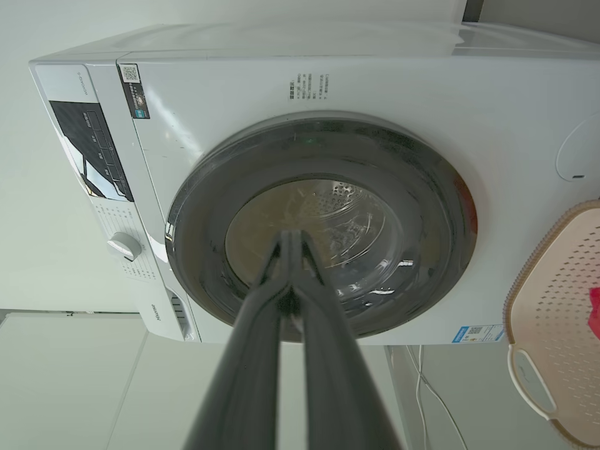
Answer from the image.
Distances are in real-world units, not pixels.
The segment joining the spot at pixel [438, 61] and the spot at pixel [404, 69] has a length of 0.041 m.
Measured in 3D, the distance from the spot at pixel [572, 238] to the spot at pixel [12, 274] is 2.138 m.
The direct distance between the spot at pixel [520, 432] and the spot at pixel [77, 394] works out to 1.694 m.
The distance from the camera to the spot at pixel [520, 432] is 0.725 m.
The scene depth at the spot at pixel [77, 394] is 1.357 m.
